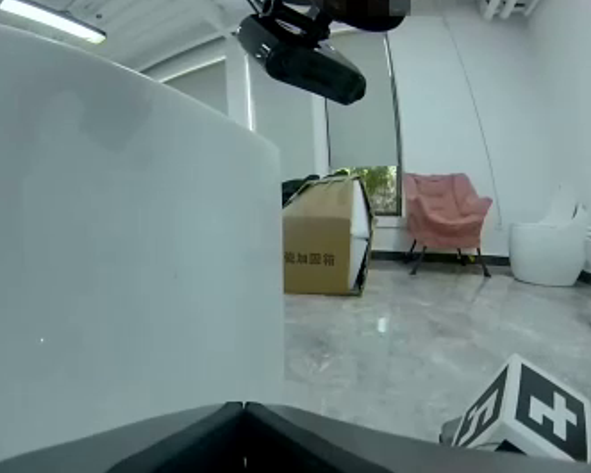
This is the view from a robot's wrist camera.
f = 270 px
From the camera, how far is the spot at (397, 100)?
A. 5.02 meters
B. 2.68 meters
B. 2.68 meters
Quick one: depth of the spot at (259, 129)?
A. 1.82 meters
B. 1.07 meters
C. 5.29 meters
D. 3.10 meters
D. 3.10 meters
Estimate the camera's range to the spot at (247, 61).
A. 4.91 meters
B. 3.05 meters
B. 3.05 meters
Checking: how far is the spot at (290, 116) from the spot at (452, 195)?
A. 0.51 meters
B. 1.87 meters
C. 0.27 meters
D. 0.98 meters
B. 1.87 meters
Which one is closer to the lens, the spot at (293, 336) or the spot at (452, 195), in this image?
A. the spot at (293, 336)
B. the spot at (452, 195)
A. the spot at (293, 336)
Tell me the distance between the spot at (247, 61) and the spot at (293, 336).
A. 2.02 meters
B. 1.23 meters
C. 3.33 meters
C. 3.33 meters
